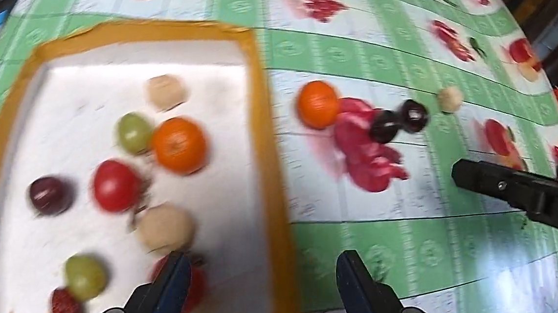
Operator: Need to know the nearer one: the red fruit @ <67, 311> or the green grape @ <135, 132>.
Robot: The red fruit.
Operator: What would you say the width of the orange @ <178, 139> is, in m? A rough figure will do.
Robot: ~0.03 m.
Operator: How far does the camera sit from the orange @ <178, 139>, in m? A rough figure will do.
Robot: ~0.17 m.
